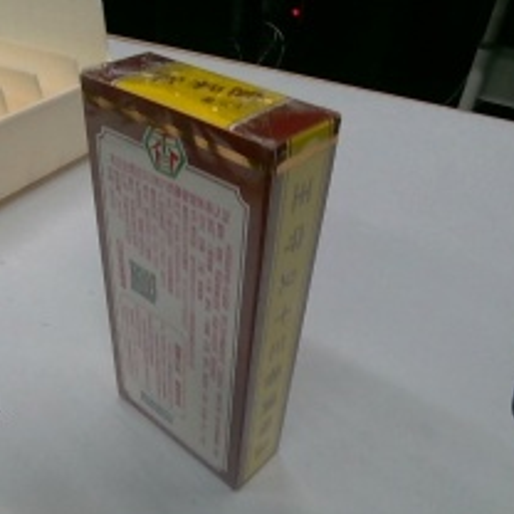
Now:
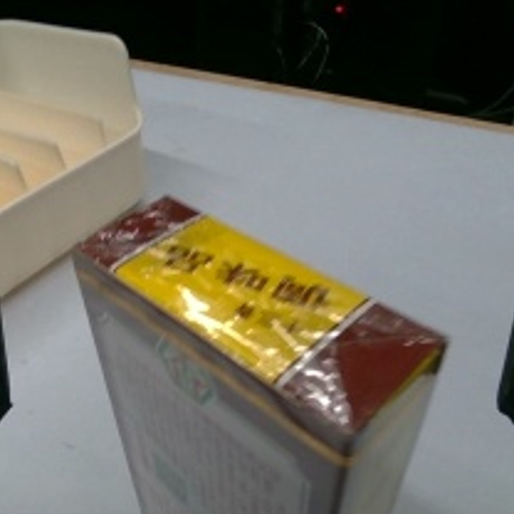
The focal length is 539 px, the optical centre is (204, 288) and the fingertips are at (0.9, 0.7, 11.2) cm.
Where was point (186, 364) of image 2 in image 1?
[166, 143]
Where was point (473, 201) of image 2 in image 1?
[400, 155]
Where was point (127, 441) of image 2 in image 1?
[107, 261]
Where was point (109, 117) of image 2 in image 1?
[84, 58]
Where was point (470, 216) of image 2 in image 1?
[397, 166]
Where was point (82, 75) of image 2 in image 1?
[59, 23]
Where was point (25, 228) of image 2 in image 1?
[6, 146]
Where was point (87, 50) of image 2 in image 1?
[65, 0]
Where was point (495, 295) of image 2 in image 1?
[411, 224]
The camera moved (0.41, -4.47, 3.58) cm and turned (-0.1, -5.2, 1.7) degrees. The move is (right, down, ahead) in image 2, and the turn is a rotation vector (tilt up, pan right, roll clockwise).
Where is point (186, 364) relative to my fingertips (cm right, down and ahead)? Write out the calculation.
Same point in image 1: (166, 143)
Lens distortion: small
Without the rotation = (166, 143) rotated by (0.1, 5.2, -1.7) degrees = (211, 143)
Shift in y = 143 − 364 = -221 px
Pixels from centre = 143 − 288 = -145 px
Depth = (focal length × move down − pixels from centre × move ahead) / shift = (539 × (-4.47) − (-145) × 3.58) / (-221) = (-2409.33 − (-519.1)) / (-221) = -1890.23 / (-221) = 8.6 cm
Right of the camera = (x − centre x) × depth / focal length = (186 − 204) × 8.6 / 539 = -0.3 cm
Down from the camera = (y − centre y) × depth / focal length = (364 − 288) × 8.6 / 539 = 1.2 cm
From the fingertips = (right, down, depth) − fingertips = (-0.3, 1.2, 8.6) − (0.9, 0.7, 11.2) = (-1.2, 0.5, -2.6) cm
Between the fingers? maybe
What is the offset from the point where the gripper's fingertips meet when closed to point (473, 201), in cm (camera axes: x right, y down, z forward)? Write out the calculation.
Same point in image 1: (400, 155)
Lens distortion: small
Without the rotation = (400, 155) rotated by (0.1, 5.2, -1.7) degrees = (453, 142)
Shift in y = 142 − 201 = -59 px
Pixels from centre = 142 − 288 = -146 px
Depth = (focal length × move down − pixels from centre × move ahead) / shift = (539 × (-4.47) − (-146) × 3.58) / (-59) = (-2409.33 − (-522.68)) / (-59) = -1886.65 / (-59) = 32.0 cm
Right of the camera = (x − centre x) × depth / focal length = (473 − 204) × 32.0 / 539 = 16.0 cm
Down from the camera = (y − centre y) × depth / focal length = (201 − 288) × 32.0 / 539 = -5.2 cm
From the fingertips = (right, down, depth) − fingertips = (16.0, -5.2, 32.0) − (0.9, 0.7, 11.2) = (15.1, -5.9, 20.8) cm
Between the fingers? no
